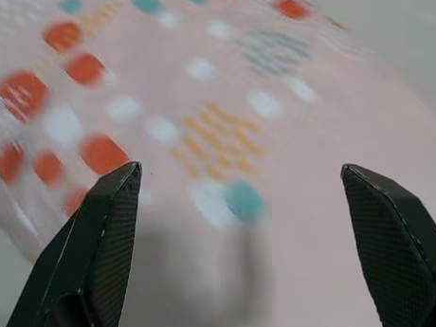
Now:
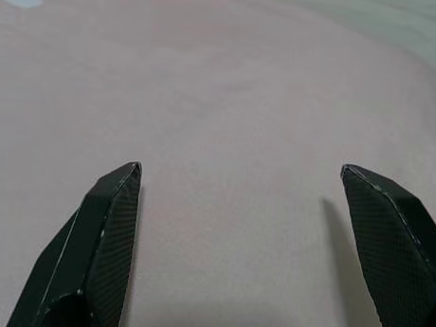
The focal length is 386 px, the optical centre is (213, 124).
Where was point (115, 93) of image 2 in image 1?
hidden
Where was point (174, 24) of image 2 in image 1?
[415, 154]
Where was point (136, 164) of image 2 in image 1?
on the gripper
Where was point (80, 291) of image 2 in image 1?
on the gripper
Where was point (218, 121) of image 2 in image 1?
out of view
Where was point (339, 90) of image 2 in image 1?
out of view
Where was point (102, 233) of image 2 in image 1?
on the gripper
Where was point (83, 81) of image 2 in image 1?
hidden
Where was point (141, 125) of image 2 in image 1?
hidden
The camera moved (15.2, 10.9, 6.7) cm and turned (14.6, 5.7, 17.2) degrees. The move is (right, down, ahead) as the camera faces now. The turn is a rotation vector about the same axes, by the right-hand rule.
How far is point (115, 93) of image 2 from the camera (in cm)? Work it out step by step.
Same point in image 1: hidden, so can't triangulate
Depth by eye ≈ 16.8 cm
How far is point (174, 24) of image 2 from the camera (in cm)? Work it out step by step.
Same point in image 1: (415, 154)
Lens distortion: small
With the camera's turn undone = (415, 154) rotated by (-14.6, -5.7, -17.2) degrees = (389, 196)
Parallax in x = 389 - 174 = 215 px
Pixels from centre = 389 - 213 = 176 px
Depth = (focal length · move right - pixels from centre · move ahead) / parallax = (386 · 15.2 - 176 · 6.7) / 215 = (5867.2 - 1179.2) / 215 = 4688 / 215 = 21.8 cm
